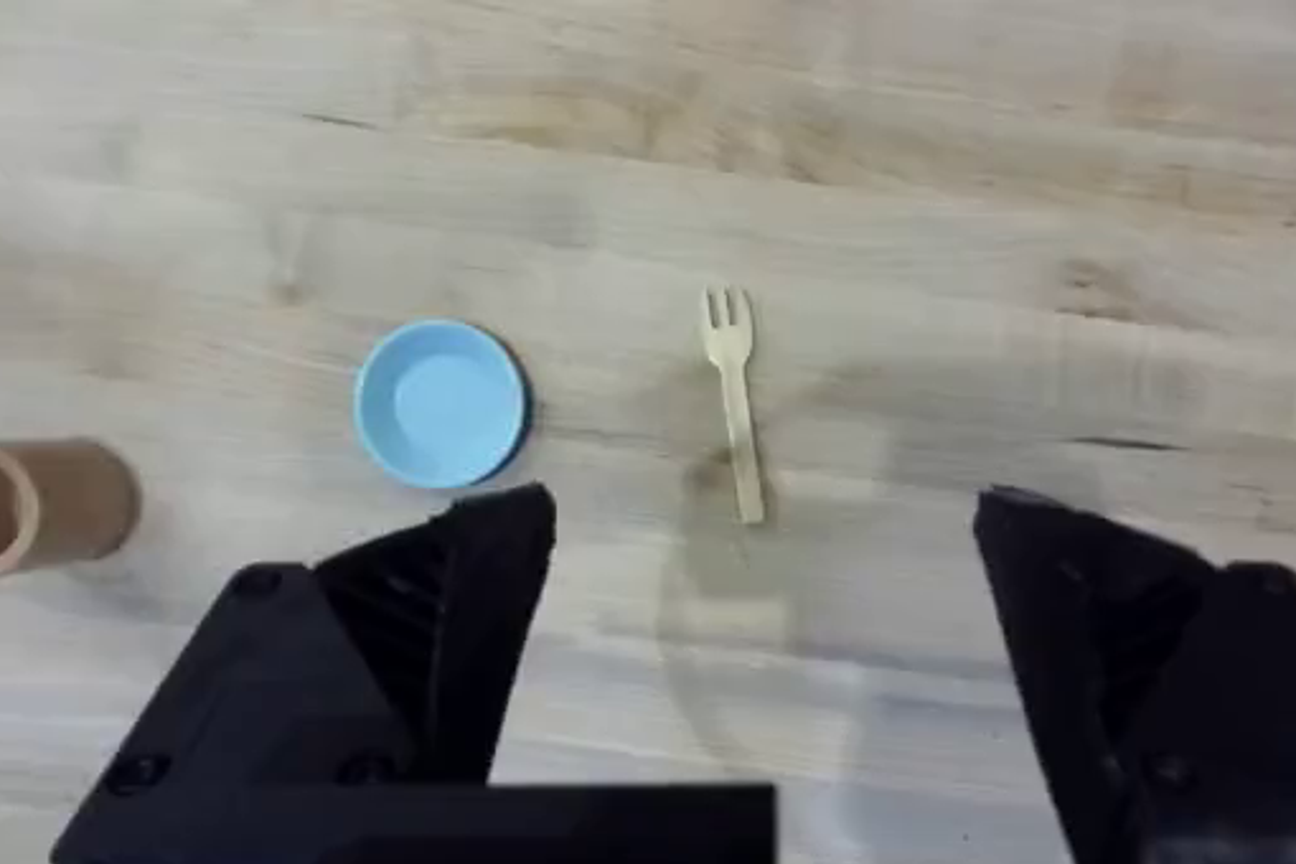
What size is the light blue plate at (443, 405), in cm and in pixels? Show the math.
Real size ~ 8.2 cm
Edge pixels: (354, 405), (532, 405)
Size in the image = 532 - 354 = 178 px
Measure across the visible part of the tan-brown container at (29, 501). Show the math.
Real size ~ 5.6 cm
Edge pixels: (36, 441), (40, 568)
Size in the image = sqrt((40 - 36)**2 + (568 - 441)**2) = 127 px
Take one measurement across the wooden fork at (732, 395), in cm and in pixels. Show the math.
Real size ~ 11.2 cm
Edge pixels: (725, 287), (741, 523)
Size in the image = sqrt((741 - 725)**2 + (523 - 287)**2) = 237 px
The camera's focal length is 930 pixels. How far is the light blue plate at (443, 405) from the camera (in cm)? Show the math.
Depth = focal length * real size / size in the image = 930 * 8.2 / 178 = 42.8 cm
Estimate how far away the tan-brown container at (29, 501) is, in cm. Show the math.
Depth = focal length * real size / size in the image = 930 * 5.6 / 127 = 41.0 cm
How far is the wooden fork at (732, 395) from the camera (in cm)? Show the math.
Depth = focal length * real size / size in the image = 930 * 11.2 / 237 = 43.9 cm
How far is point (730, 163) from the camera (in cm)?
44.1
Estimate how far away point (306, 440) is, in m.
0.44
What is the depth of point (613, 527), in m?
0.44
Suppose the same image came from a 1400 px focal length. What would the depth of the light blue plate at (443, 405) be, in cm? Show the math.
Depth = focal length * real size / size in the image = 1400 * 8.2 / 178 = 64.5 cm
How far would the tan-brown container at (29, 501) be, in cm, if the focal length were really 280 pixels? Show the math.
Depth = focal length * real size / size in the image = 280 * 5.6 / 127 = 12.3 cm
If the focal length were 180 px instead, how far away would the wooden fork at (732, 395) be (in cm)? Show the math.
Depth = focal length * real size / size in the image = 180 * 11.2 / 237 = 8.5 cm
